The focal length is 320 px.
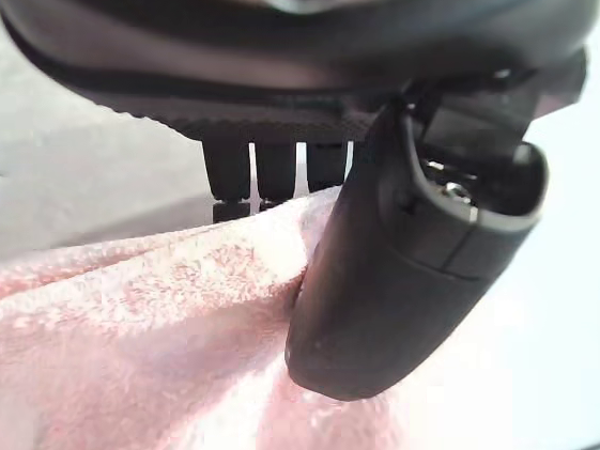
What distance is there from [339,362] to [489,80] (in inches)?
2.70

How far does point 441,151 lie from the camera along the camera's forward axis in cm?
5.0

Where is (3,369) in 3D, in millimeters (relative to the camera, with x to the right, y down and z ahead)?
(-119, 58, 130)

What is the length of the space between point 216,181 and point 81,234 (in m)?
0.087

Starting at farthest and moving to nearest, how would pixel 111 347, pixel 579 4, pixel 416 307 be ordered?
pixel 111 347
pixel 416 307
pixel 579 4

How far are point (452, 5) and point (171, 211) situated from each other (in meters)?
0.164

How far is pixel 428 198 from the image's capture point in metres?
0.047

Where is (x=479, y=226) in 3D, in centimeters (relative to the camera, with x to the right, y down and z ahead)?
(2.7, 0.0, 4.7)

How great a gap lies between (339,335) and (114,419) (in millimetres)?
111

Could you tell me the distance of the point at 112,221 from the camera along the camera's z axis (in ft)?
0.555

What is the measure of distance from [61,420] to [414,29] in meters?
0.175

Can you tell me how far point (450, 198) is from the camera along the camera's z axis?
1.88 inches

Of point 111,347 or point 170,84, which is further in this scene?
point 111,347

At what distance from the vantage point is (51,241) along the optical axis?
0.163 metres

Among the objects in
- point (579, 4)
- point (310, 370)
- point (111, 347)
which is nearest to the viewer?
point (579, 4)

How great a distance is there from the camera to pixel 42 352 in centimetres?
13.1

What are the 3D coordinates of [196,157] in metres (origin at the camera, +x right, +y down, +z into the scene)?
(-0.056, -0.037, 0.176)

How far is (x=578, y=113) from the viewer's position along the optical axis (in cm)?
22.2

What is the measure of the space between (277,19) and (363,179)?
0.091 ft

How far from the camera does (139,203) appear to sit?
17.2 cm

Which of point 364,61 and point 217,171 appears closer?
point 364,61

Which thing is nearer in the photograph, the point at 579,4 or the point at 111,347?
the point at 579,4

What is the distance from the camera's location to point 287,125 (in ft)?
0.240
